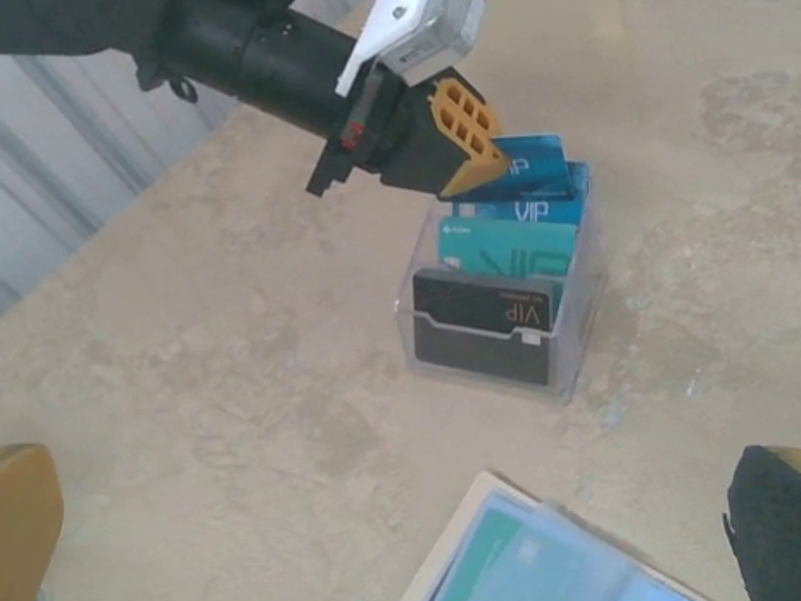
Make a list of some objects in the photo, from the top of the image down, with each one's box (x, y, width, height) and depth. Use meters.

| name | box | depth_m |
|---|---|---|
| clear plastic box | [395, 190, 211, 212] | 0.417 |
| black VIP card | [413, 269, 139, 66] | 0.387 |

